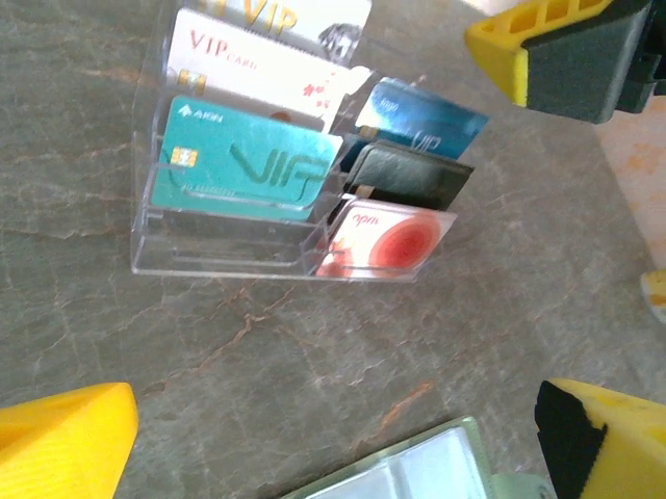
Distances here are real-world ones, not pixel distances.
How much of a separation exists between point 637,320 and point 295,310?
0.474m

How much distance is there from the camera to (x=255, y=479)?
0.197m

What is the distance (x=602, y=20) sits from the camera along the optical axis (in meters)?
0.136

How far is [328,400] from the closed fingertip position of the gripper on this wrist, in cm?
14.9

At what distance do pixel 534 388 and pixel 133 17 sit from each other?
1.330 feet

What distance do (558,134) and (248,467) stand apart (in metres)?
0.608

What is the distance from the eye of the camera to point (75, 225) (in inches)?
7.71

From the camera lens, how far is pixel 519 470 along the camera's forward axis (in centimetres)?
29.6

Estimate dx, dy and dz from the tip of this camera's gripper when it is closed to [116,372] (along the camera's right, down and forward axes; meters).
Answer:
(-0.096, 0.020, 0.088)

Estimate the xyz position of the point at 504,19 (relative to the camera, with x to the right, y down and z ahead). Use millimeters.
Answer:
(72, -94, 165)

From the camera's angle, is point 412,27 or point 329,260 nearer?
point 329,260

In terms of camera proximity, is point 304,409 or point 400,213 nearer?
point 304,409

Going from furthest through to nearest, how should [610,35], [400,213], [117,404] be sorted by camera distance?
[400,213] → [610,35] → [117,404]

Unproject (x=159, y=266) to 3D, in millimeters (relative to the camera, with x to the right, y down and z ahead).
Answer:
(-86, 8, 209)

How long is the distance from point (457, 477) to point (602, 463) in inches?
8.34

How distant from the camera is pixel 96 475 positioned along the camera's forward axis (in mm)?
81

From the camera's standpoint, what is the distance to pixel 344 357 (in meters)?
0.250

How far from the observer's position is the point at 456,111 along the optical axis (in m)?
0.243

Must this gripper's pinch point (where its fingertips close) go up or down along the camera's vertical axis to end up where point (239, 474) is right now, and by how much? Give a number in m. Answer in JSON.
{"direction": "down", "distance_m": 0.072}

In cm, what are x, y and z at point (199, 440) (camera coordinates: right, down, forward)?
(-6.0, 8.9, 19.0)

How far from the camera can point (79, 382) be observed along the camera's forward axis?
17.4 cm

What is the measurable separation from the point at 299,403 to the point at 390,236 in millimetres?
114

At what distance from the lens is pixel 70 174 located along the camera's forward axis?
0.667 feet

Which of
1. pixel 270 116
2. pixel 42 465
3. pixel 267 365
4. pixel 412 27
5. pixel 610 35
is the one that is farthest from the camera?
pixel 412 27

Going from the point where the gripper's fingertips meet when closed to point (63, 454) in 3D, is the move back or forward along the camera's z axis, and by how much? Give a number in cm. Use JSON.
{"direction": "back", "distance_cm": 2.2}

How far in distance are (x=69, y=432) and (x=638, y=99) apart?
217 mm
